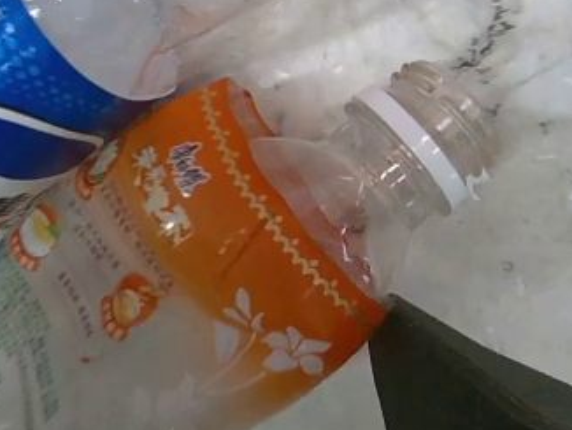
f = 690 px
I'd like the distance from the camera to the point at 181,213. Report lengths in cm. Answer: about 12.6 centimeters
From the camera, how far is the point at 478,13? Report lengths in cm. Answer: about 15.3 centimeters
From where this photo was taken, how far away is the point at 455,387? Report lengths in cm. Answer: about 10.6 centimeters
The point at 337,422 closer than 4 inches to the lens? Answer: no
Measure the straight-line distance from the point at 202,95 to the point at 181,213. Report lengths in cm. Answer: about 2.3 centimeters
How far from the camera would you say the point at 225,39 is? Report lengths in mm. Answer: about 163 millimeters
